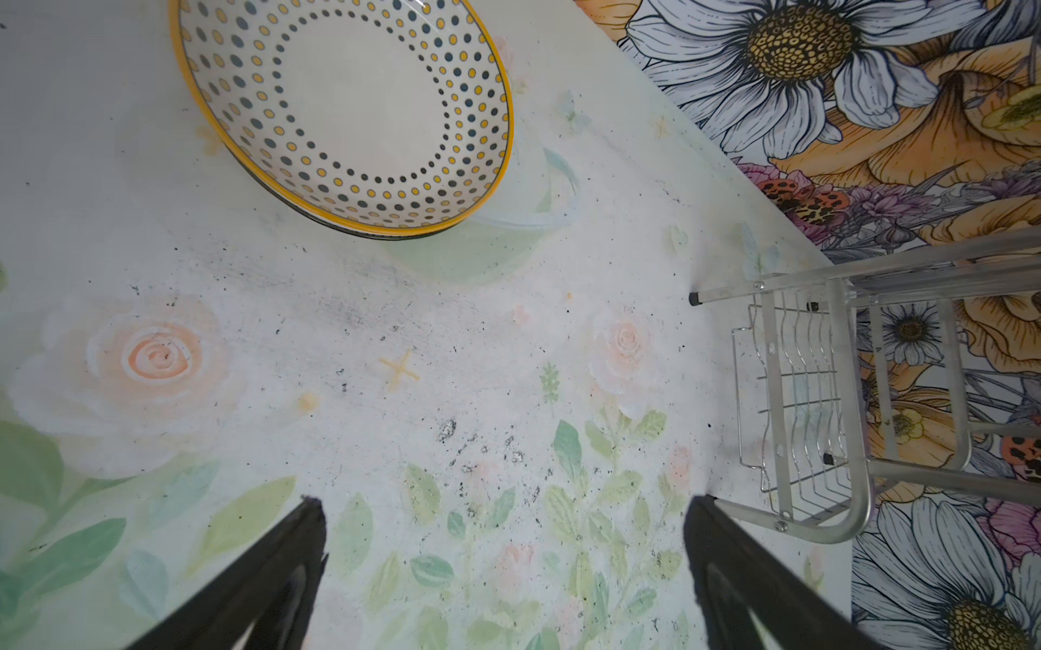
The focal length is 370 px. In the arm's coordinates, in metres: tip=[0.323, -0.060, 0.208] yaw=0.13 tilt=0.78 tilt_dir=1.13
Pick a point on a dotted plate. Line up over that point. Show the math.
Dotted plate: at (355, 100)
Going straight down, the gripper lands at: (374, 432)
Offset right in the picture: about -0.030 m
Offset up in the picture: about 0.218 m
Picture right, in the arm's axes = (cos(yaw), sin(yaw)) = (cos(0.13), sin(0.13)) = (0.992, 0.130)
Picture up, in the arm's axes = (-sin(yaw), cos(yaw)) = (-0.130, 0.992)
Move = offset right * picture right + offset up * picture up = -0.030 * (0.992, 0.130) + 0.218 * (-0.130, 0.992) = (-0.058, 0.212) m
New position = tip + move = (0.323, -0.060) + (-0.058, 0.212) = (0.265, 0.152) m
Distance to move = sqrt((-0.058)^2 + 0.212^2) = 0.220 m
Lined up already (within 0.02 m)? 0.220 >= 0.02, so no
